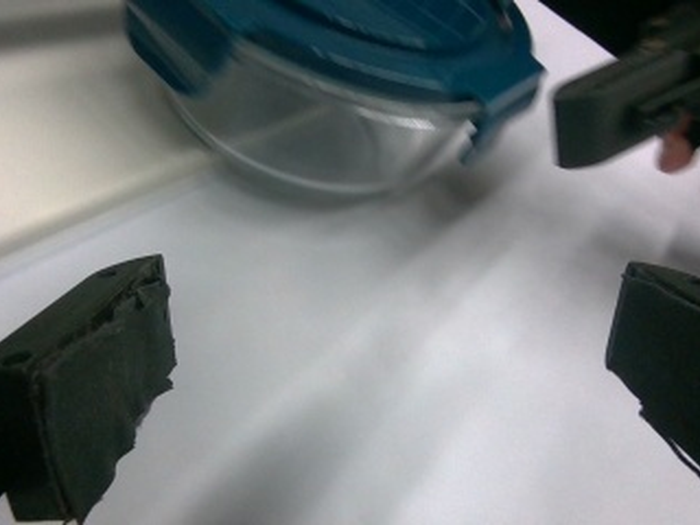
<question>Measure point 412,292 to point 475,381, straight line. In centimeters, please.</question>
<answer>Looks like 4.4 cm.</answer>
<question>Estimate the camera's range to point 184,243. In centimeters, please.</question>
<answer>That's 17.5 cm.</answer>
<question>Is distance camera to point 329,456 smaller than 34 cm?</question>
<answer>Yep.</answer>
